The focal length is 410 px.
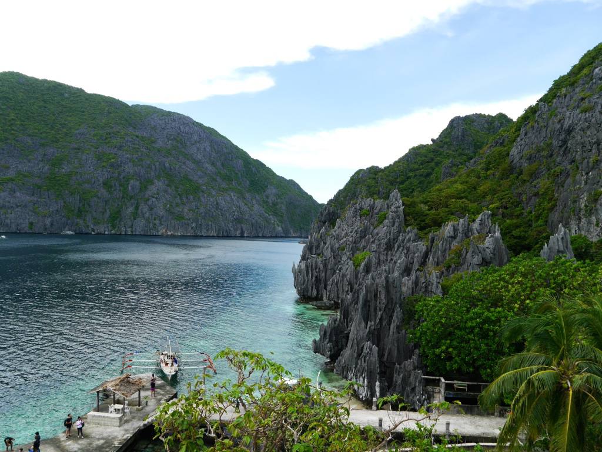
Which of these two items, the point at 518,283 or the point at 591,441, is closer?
the point at 591,441

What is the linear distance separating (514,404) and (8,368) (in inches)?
1919

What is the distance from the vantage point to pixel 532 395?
14.6 m

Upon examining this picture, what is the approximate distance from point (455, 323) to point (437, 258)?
28.9 m

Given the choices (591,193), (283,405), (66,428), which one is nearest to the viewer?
(283,405)

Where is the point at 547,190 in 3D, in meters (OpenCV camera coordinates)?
(43.59, -6.30, 73.06)

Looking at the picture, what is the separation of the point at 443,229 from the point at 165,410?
61.7 meters

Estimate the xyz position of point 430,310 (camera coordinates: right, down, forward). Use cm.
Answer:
(1204, 787, 3847)

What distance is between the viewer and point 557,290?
114ft

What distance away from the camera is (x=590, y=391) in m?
14.0

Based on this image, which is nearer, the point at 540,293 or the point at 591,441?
the point at 591,441

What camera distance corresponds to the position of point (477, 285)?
39156mm

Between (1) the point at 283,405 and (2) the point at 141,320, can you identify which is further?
(2) the point at 141,320

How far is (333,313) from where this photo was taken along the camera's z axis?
77.4 m

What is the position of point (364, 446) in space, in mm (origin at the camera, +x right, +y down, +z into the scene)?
(1856, 6482, 12109)

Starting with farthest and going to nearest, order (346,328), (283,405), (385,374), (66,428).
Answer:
(346,328), (385,374), (66,428), (283,405)

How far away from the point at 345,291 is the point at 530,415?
60.0 meters

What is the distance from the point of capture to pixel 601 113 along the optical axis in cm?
6675

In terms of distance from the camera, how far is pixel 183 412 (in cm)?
1288

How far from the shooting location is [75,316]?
64438mm

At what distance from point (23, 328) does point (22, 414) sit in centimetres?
2711

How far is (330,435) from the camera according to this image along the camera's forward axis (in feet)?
40.1

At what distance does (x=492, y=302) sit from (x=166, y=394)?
3086 centimetres
